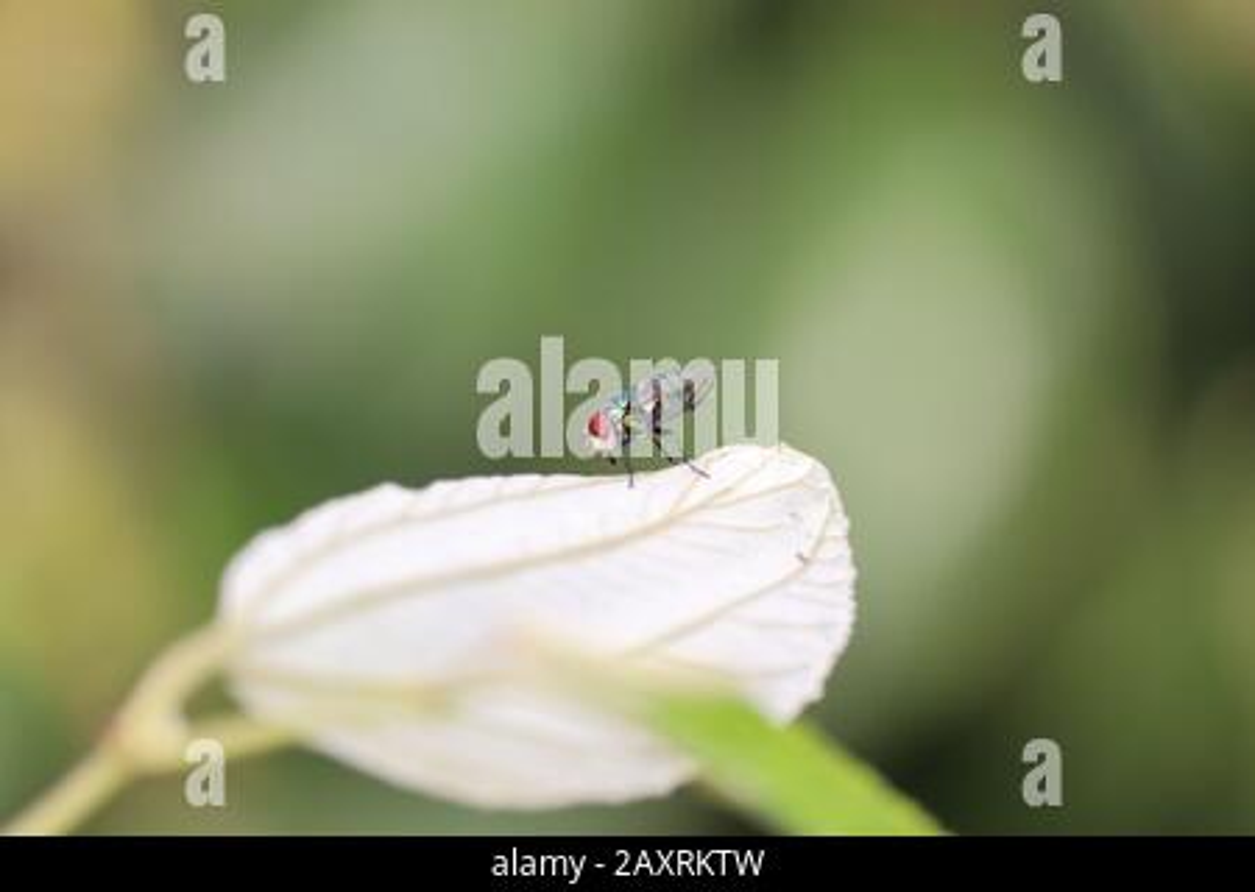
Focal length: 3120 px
From pixel x=589, y=687 to the white leaf seen at x=556, y=581 it is 3 cm.
Along the camera's viewing axis, the small green leaf seen at x=785, y=770 is 20 cm out.
The estimated depth of the white leaf seen at x=556, y=581 from the camera is 23 cm.
Along the camera's viewing axis, pixel x=589, y=687 is 20 cm out.
Pixel x=336, y=547 has a depth from the camera of 23 cm.
